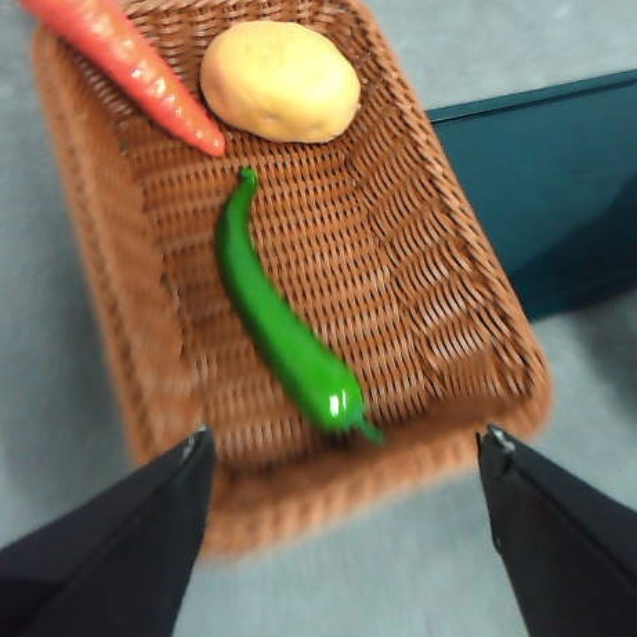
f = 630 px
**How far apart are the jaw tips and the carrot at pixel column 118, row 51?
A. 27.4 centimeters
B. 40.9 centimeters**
A

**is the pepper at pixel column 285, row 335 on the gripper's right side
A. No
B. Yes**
A

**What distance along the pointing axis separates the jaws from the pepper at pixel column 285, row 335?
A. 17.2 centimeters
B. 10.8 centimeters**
A

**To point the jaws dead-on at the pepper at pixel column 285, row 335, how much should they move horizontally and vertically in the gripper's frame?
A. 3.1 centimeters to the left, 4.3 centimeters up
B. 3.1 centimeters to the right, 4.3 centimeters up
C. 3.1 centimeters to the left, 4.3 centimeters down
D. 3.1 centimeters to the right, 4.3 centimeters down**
C

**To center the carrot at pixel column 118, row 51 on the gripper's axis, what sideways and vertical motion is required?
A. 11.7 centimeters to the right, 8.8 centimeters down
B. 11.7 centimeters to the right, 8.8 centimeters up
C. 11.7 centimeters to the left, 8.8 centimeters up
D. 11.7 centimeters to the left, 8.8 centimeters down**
C

